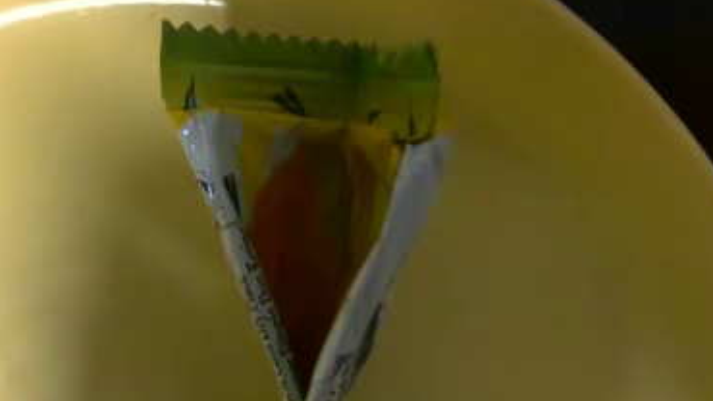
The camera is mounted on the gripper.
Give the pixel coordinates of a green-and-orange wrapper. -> (301, 245)
